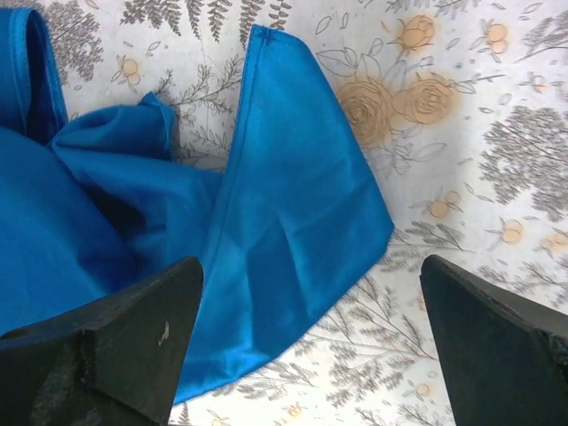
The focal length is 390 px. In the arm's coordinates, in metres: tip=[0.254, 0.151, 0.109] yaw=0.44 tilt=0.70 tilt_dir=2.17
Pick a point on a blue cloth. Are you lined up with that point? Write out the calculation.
Blue cloth: pixel (70, 210)
Where the gripper would land if it went straight down: (331, 224)
Error right in the picture ≈ -0.134 m
Error up in the picture ≈ 0.013 m
Picture right, in the arm's axes = (cos(yaw), sin(yaw)) = (cos(0.44), sin(0.44)) = (0.905, 0.426)
Picture up, in the arm's axes = (-sin(yaw), cos(yaw)) = (-0.426, 0.905)
Move = error right * picture right + error up * picture up = -0.134 * (0.905, 0.426) + 0.013 * (-0.426, 0.905) = (-0.127, -0.045) m
Target = tip + move = (0.254, 0.151) + (-0.127, -0.045) = (0.127, 0.106) m
Distance to move = sqrt((-0.127)^2 + (-0.045)^2) = 0.135 m
Lined up (within 0.02 m)? 0.135 >= 0.02, so no
